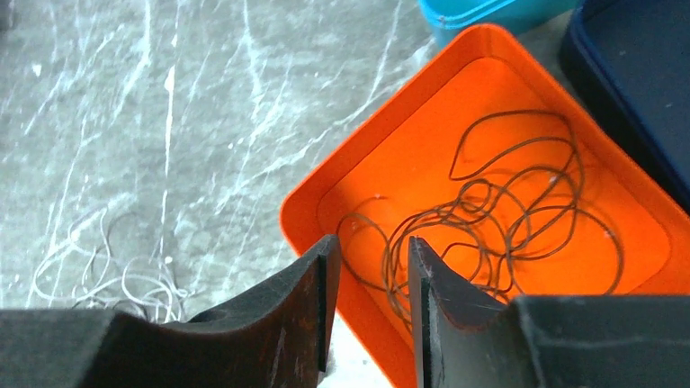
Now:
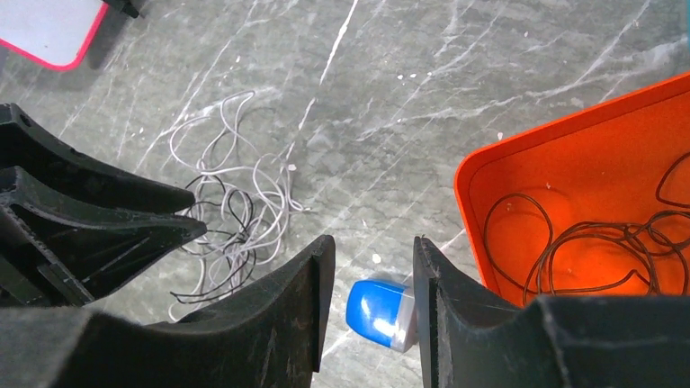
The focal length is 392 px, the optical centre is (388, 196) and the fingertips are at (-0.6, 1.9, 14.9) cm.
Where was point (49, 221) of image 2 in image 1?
out of view
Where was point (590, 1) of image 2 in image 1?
[354, 31]
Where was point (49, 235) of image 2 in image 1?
out of view
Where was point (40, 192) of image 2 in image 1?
out of view
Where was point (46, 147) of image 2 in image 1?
out of view
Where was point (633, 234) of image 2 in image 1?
[450, 212]
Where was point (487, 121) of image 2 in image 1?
[312, 159]
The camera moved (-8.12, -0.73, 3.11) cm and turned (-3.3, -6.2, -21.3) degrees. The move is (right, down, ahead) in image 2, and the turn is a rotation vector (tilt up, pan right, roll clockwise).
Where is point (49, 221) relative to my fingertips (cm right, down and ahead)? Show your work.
Same point in image 1: out of view, so can't triangulate
Depth by eye ≈ 19.7 cm
Right of the camera ≈ -17.3 cm
Down from the camera ≈ 1.3 cm
Offset = (right, down, depth) - fingertips = (-17.3, 1.3, 19.7) - (-0.6, 1.9, 14.9) = (-16.7, -0.6, 4.8) cm
Is that point where the fingertips would close? no
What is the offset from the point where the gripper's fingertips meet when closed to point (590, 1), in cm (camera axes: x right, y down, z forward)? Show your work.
Same point in image 1: (354, 31)
Lens distortion: small
Without the rotation = (354, 31) rotated by (3.3, 6.2, 21.3) degrees = (464, 10)
Disparity in x = 464 - 590 = -126 px
Pixels from centre = 464 - 388 = 76 px
Depth = (focal length * move right - pixels from centre * move ahead) / disparity = (392 * (-8.12) - 76 * 3.11) / (-126) = (-3183.04 - 236.36) / (-126) = -3419.4 / (-126) = 27.1 cm
Right of the camera ≈ 14.2 cm
Down from the camera ≈ -13.6 cm
Offset = (right, down, depth) - fingertips = (14.2, -13.6, 27.1) - (-0.6, 1.9, 14.9) = (14.8, -15.5, 12.2) cm
Is that point where the fingertips would close? no
